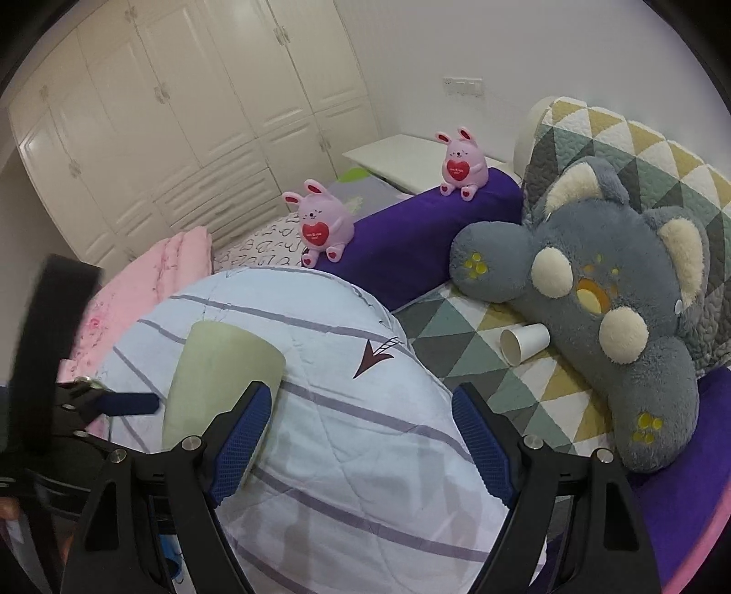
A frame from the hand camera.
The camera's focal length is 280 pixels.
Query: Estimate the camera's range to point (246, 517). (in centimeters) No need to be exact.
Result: It's about 14 cm away.
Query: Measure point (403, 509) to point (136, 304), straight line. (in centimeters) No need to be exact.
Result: 112 cm
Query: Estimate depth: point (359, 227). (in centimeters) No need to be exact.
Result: Looks like 57 cm.
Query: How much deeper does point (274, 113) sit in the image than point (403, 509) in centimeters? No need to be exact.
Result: 124 cm.
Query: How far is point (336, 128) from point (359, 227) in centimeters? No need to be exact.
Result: 146 cm
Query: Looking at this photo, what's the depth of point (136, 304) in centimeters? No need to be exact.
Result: 82 cm or so.
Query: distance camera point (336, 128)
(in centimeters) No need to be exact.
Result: Around 157 cm.
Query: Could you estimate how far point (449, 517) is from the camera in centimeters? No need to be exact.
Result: 12 cm from the camera.
